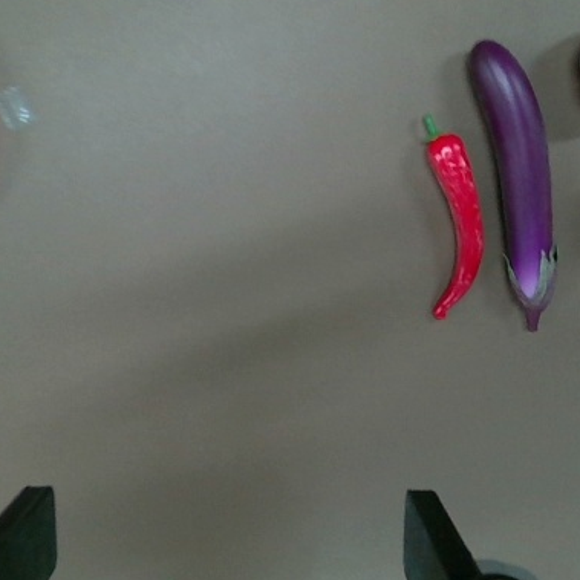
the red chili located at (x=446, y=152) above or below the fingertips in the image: above
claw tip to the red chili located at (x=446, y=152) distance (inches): 15.3
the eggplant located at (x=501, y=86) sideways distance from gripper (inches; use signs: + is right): +7.5
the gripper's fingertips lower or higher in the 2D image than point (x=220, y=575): higher
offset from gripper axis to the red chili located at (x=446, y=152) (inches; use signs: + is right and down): +6.0, -5.3
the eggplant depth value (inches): 18.1
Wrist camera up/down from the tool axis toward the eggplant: up
